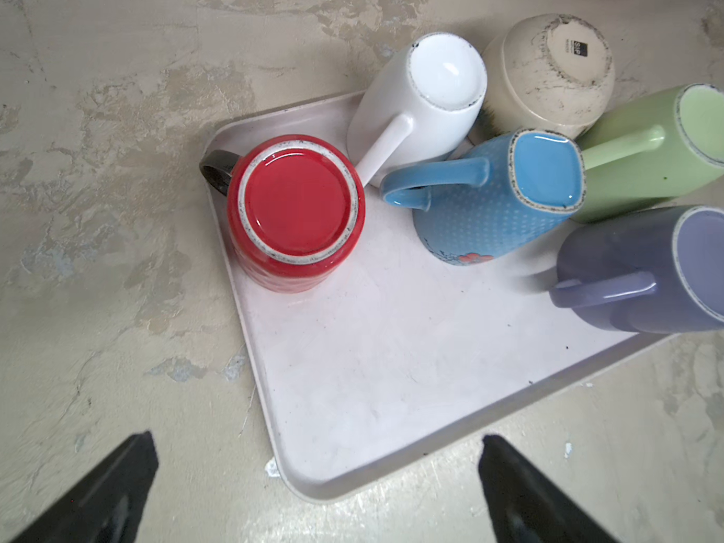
The span of the red mug from edge to edge is 7.9 centimeters.
Looking through the camera, the pale tray is about 26.4 centimeters away.
